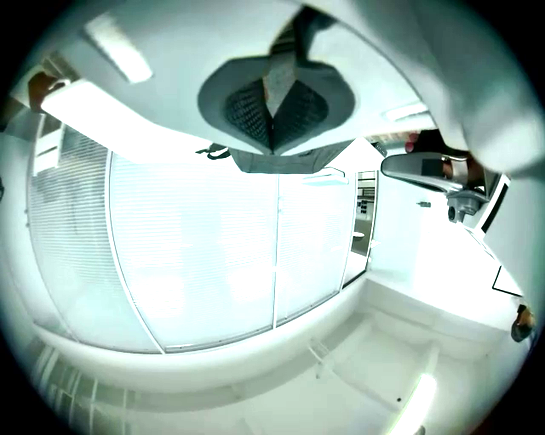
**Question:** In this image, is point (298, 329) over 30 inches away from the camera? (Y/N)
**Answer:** Y

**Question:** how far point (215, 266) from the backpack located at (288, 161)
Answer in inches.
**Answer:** 30.0

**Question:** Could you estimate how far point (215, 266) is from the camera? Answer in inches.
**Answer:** 30.7

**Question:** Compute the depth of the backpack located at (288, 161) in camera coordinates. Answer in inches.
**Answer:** 16.6

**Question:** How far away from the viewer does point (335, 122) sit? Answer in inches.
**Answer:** 2.0

